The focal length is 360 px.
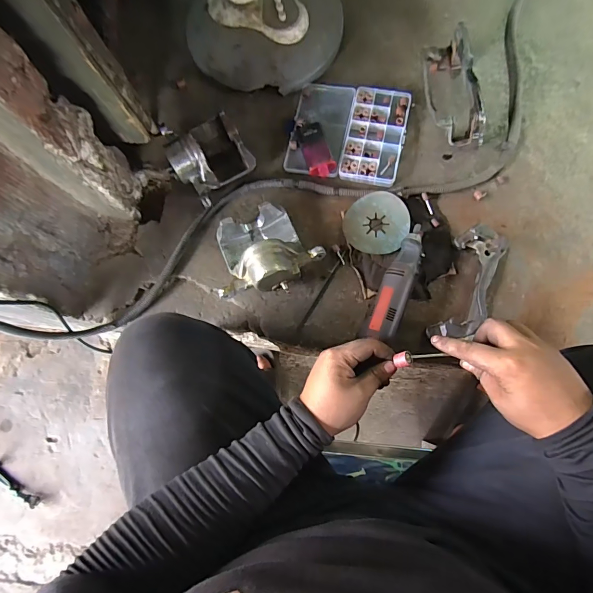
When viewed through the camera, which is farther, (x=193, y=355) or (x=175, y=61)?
(x=175, y=61)

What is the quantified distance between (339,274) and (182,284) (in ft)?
0.914

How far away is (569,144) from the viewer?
0.628 metres

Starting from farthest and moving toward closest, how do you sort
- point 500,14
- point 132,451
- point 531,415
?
1. point 500,14
2. point 132,451
3. point 531,415

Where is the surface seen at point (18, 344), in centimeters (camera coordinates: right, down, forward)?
(-65.7, 12.4, 91.1)

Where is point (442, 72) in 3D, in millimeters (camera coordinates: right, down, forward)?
(265, -391, 685)

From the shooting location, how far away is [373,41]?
0.739 m

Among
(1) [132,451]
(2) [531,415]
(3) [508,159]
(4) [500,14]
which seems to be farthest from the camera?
(4) [500,14]

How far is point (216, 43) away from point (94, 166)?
33.8cm

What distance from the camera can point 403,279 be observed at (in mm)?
551

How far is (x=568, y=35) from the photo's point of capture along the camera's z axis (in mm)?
691

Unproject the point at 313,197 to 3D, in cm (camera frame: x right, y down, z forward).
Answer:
(3.3, -16.7, 66.3)

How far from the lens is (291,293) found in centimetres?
61.1

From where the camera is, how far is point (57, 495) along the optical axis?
793 millimetres

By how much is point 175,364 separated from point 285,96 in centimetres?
56.6

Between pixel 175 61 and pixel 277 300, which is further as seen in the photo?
pixel 175 61

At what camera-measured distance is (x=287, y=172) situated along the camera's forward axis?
68.5cm

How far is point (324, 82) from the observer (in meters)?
0.722

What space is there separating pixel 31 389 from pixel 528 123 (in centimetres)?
116.9

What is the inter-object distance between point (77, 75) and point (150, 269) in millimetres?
273

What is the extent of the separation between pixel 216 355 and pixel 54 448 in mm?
694

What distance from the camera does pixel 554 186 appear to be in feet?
1.996

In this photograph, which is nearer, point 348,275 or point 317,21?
point 348,275
